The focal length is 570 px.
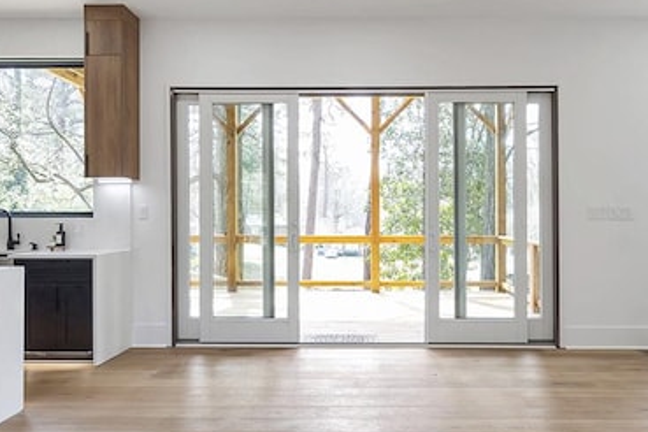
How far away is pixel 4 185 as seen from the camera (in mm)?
5270

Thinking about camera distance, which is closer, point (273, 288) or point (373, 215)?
point (273, 288)

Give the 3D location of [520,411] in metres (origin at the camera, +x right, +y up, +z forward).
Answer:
(1.15, -1.14, 3.30)

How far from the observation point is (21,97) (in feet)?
17.3

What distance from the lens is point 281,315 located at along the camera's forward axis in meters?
5.15

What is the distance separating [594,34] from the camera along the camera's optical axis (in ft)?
16.3

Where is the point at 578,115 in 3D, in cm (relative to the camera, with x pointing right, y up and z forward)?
(226, 89, 496)

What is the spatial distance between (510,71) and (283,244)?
2.53 m

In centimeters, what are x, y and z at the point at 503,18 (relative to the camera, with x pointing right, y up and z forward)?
(159, 174, 498)

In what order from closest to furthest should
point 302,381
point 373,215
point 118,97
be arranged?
point 302,381 < point 118,97 < point 373,215

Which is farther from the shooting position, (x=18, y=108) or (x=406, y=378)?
(x=18, y=108)

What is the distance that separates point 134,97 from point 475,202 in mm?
3113

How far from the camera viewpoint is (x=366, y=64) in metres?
5.06

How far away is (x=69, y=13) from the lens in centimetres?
502

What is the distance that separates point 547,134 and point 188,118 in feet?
10.7

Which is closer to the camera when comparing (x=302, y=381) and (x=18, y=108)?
(x=302, y=381)

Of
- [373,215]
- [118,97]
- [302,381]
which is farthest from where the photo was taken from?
[373,215]

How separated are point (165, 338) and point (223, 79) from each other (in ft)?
7.67

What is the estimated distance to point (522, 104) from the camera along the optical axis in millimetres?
4987

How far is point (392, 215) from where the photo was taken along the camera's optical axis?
29.5ft

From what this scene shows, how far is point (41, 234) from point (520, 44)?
14.8ft

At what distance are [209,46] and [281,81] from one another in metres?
0.71

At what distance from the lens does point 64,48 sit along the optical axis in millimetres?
5147
